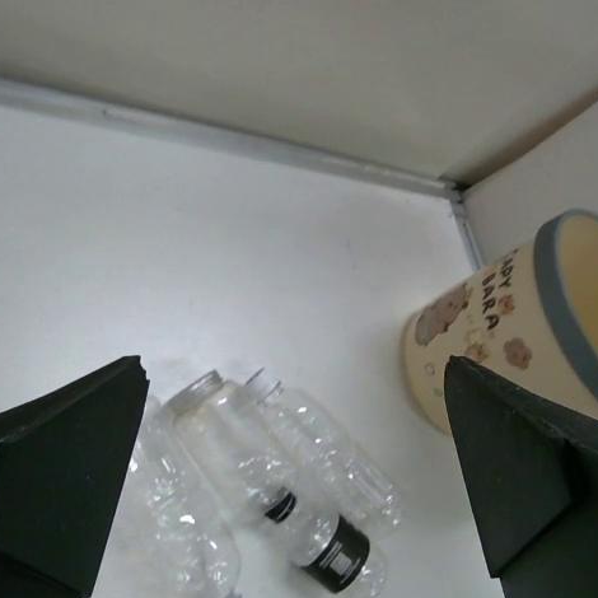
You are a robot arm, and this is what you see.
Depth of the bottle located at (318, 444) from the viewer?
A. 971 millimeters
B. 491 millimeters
B

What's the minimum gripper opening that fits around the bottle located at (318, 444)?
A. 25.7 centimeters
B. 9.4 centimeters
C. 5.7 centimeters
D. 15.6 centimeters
C

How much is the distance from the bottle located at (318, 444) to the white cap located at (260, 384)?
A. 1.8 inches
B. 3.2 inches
B

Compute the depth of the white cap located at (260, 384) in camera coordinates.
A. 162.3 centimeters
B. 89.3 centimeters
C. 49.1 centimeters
C

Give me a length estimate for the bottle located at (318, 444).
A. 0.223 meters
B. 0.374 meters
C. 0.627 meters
A

